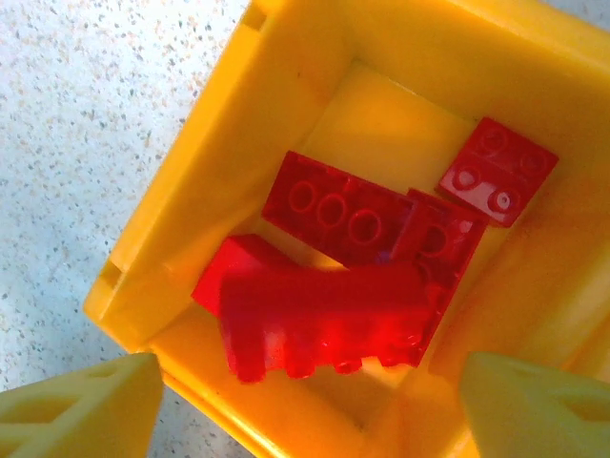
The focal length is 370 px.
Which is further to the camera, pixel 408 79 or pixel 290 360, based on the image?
pixel 408 79

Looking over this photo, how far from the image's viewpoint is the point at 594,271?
8.7 centimetres

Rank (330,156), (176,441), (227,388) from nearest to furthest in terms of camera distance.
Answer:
(227,388) → (330,156) → (176,441)

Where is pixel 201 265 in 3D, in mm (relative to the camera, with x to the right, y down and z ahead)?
(-43, 14, 153)

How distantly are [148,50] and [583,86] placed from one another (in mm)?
200

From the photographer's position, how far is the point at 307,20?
116mm

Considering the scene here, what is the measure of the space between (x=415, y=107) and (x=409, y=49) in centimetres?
4.1

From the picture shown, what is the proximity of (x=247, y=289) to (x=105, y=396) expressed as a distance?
0.162 ft

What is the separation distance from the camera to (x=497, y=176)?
0.143 m

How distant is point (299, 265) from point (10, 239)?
0.614 ft

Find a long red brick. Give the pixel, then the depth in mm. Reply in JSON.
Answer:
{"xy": [324, 320], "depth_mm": 109}

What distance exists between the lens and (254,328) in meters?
0.108

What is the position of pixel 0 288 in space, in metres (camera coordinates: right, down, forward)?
(-0.191, 0.035, 0.230)

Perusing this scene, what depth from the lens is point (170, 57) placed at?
19.8 cm

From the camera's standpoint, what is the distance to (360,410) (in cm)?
17.5

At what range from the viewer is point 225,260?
155 mm

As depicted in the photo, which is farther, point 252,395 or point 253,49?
point 252,395

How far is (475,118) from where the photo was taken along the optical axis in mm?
153
